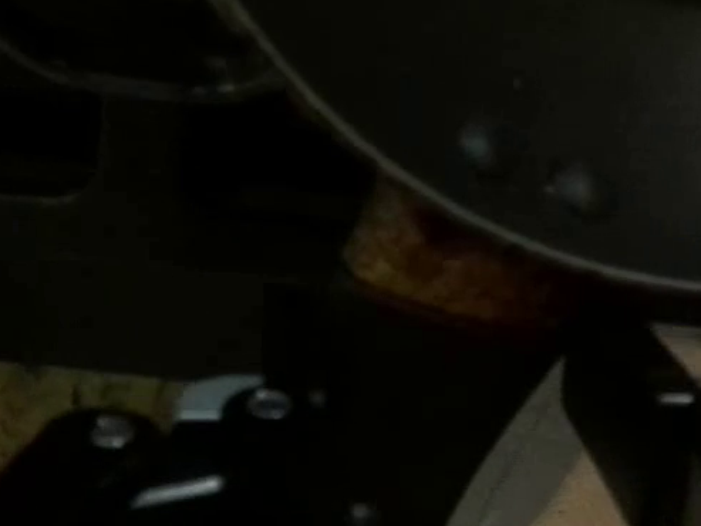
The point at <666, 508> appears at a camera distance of 5 inches.
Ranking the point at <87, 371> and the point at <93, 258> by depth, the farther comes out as the point at <87, 371>.
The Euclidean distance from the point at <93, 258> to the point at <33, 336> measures 2 inches.
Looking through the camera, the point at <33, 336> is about 11 inches away.
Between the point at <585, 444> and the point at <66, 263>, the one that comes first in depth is the point at <585, 444>.
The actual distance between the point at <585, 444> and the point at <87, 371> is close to 7 inches.
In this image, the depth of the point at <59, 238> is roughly 9 inches.
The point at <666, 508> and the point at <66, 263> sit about 7 inches from each other.
